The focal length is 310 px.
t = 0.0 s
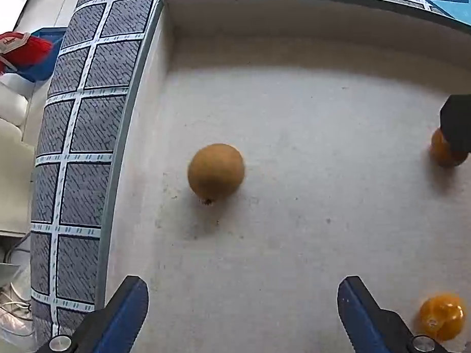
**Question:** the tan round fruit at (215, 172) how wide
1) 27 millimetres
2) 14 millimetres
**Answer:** 1

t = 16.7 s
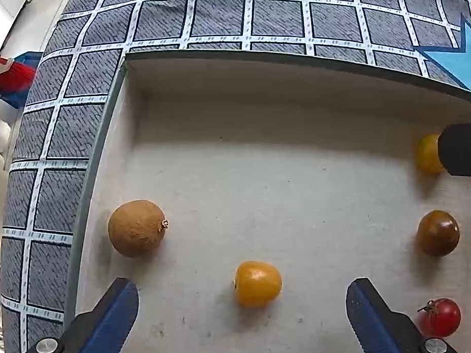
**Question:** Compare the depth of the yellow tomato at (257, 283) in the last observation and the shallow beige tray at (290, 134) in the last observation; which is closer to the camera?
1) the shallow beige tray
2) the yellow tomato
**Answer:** 2

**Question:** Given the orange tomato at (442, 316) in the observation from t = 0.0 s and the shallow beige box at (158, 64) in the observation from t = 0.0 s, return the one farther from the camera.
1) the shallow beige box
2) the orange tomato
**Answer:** 1

